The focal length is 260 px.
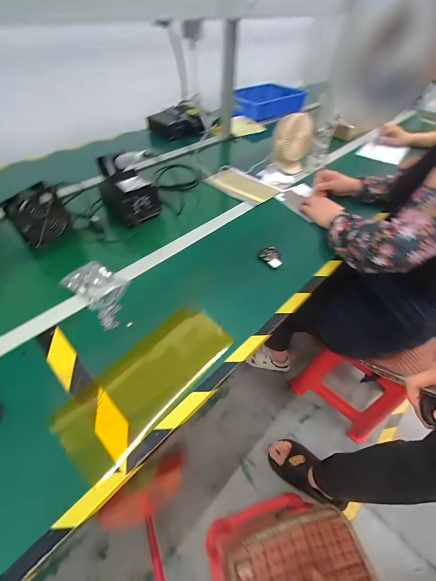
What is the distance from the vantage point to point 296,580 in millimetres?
493

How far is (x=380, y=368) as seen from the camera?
0.782 m

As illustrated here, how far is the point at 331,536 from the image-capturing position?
1.797 feet

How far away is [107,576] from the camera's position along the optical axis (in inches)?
31.29

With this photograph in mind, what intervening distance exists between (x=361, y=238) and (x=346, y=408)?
2.386 feet

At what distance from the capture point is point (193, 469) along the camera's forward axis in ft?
3.074

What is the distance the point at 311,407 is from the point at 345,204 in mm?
852

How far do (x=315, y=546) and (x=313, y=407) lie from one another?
665 millimetres

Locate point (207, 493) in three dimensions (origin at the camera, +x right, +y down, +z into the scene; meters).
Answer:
(-0.039, 0.739, 0.948)

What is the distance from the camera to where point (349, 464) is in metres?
0.730

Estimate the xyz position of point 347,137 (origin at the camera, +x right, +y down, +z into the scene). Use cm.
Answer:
(56.4, -66.7, 114.0)

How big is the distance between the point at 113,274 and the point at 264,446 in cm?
91.0

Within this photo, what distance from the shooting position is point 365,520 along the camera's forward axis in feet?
3.159

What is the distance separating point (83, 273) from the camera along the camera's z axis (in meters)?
0.557

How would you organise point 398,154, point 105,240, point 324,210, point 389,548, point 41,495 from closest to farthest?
1. point 41,495
2. point 105,240
3. point 324,210
4. point 389,548
5. point 398,154

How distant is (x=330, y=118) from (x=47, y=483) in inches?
53.70

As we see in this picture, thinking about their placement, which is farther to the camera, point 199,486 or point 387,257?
point 199,486

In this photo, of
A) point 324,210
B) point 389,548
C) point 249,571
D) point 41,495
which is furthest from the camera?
point 389,548

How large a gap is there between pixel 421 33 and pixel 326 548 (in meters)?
1.570

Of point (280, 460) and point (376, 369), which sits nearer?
point (376, 369)

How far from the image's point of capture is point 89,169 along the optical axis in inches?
45.22

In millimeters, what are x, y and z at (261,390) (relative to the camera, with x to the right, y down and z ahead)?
(190, 431, 1128)

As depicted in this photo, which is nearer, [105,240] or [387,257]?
[387,257]
